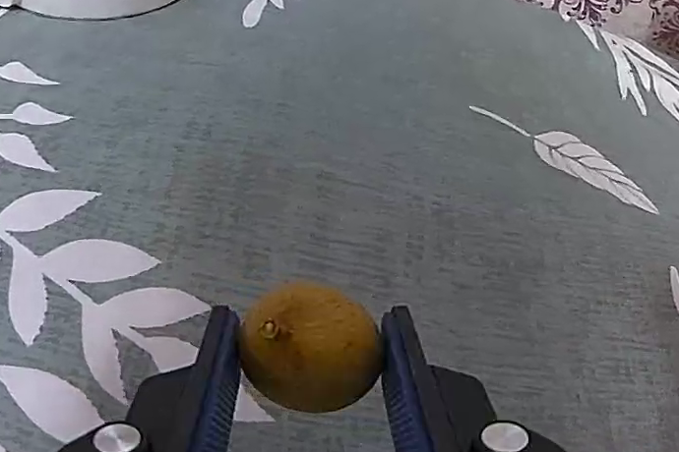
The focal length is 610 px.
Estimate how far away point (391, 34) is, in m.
0.352
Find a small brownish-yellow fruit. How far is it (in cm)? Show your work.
Position in the image: (309, 345)
Edges: (297, 410), (324, 287)
Size in the image = sqrt((324 - 297)^2 + (410 - 287)^2) = 126 px
Real size: about 2.5 cm
Distance from the camera = focal length * real size / size in the image = 610 * 2.5 / 126 = 12.1 cm
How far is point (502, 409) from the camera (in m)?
0.179
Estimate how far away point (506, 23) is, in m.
0.406
